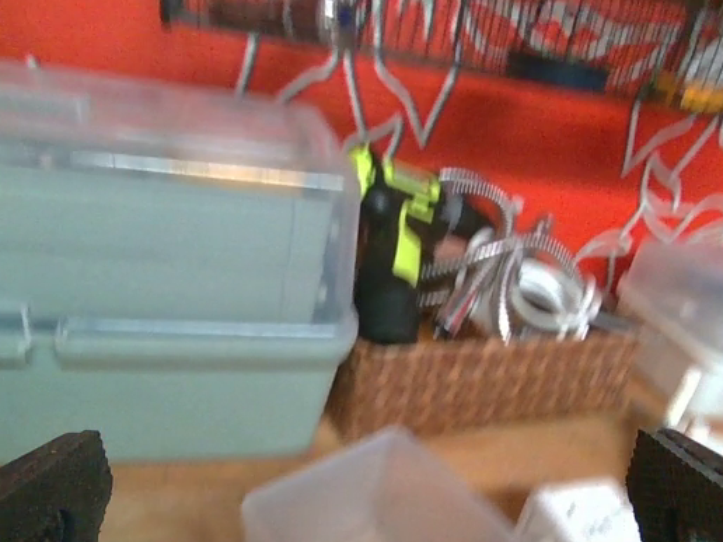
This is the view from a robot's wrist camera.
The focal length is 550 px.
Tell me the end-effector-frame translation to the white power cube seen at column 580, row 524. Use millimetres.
119 millimetres right; 191 millimetres down; 140 millimetres forward

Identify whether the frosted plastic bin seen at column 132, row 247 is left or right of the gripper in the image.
Left

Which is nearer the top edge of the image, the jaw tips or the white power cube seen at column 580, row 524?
The jaw tips

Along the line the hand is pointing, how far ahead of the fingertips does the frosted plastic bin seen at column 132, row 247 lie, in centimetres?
Around 19.5 centimetres

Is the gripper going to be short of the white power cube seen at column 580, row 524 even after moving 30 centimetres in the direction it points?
No

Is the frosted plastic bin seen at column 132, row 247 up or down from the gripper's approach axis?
Down

